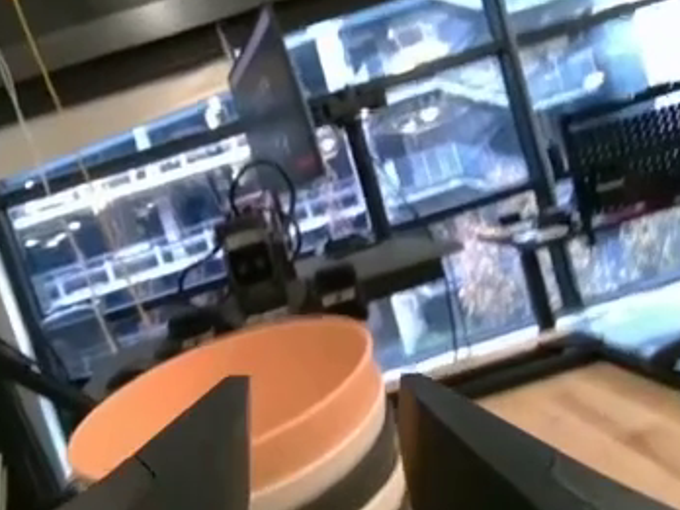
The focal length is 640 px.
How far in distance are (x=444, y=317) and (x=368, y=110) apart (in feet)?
8.628

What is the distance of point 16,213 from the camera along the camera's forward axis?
3615 mm

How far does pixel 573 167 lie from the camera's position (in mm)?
2458

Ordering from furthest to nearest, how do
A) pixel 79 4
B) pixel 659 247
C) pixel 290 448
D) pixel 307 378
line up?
pixel 659 247
pixel 79 4
pixel 307 378
pixel 290 448

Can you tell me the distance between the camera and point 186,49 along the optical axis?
12.421 feet

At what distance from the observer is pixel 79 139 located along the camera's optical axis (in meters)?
3.720

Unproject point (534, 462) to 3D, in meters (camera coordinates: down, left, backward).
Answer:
(0.024, -0.022, -0.075)

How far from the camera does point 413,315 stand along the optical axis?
3.962 metres

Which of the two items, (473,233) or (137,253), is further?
(473,233)

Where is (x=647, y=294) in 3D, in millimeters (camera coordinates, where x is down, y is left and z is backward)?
(249, -1871, -4115)

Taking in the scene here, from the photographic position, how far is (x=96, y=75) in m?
3.725

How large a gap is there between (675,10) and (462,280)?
84.13 inches

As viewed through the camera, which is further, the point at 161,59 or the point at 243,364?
the point at 161,59

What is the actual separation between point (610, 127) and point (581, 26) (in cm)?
203.7

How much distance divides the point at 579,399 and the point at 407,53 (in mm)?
3650

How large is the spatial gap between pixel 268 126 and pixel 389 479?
3.972 ft

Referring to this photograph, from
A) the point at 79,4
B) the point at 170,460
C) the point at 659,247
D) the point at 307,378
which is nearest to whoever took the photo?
the point at 170,460

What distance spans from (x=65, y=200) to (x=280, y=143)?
2.748 meters

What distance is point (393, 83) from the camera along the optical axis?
160.82 inches

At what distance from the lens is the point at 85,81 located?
371.9 centimetres

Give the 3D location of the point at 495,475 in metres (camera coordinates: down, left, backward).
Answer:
(0.024, -0.017, -0.071)

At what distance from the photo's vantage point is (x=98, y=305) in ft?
11.912

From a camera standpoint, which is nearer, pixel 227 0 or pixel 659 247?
pixel 227 0
